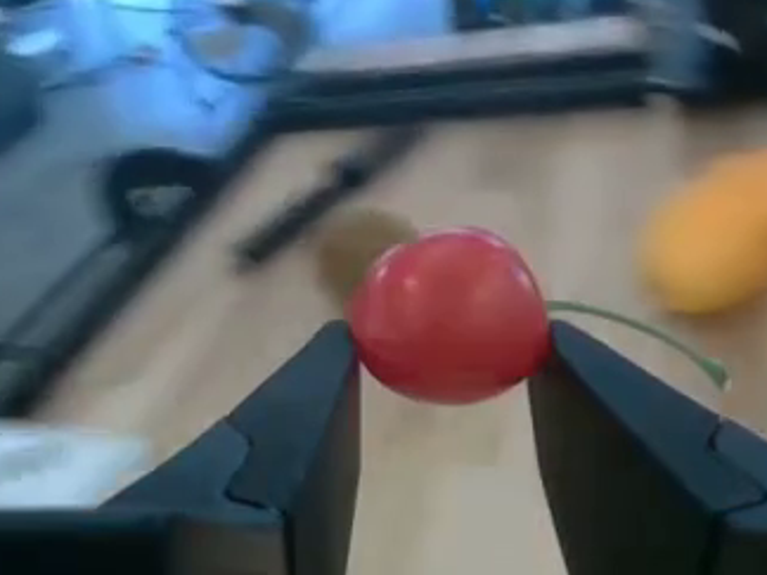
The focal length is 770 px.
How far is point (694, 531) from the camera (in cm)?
6.1
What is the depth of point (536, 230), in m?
0.44
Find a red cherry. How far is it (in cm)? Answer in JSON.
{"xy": [446, 313], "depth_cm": 9.4}
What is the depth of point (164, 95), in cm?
379.6
